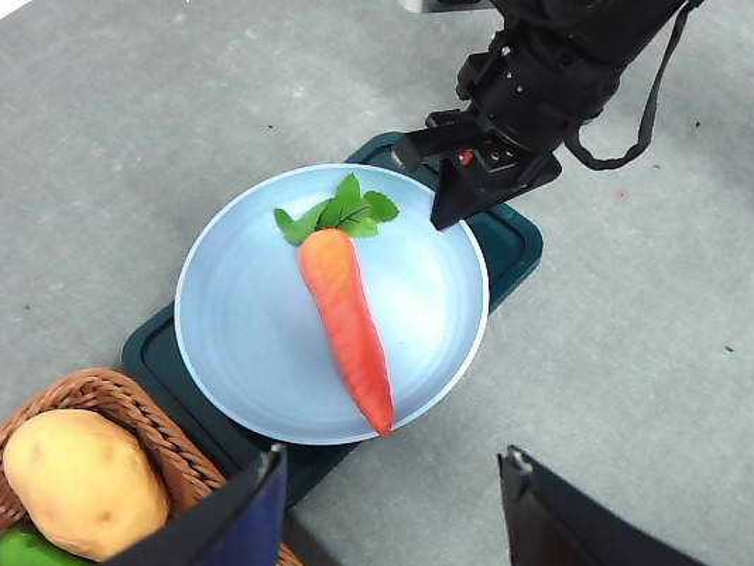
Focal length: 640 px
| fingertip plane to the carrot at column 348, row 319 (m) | 0.268 |
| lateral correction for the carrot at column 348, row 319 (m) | 0.030 to the left |
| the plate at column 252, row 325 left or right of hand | left |
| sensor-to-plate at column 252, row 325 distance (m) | 0.428 |
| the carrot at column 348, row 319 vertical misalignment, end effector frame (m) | 0.055 down |
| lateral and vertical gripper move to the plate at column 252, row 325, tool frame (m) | 0.096 to the left / 0.070 down |
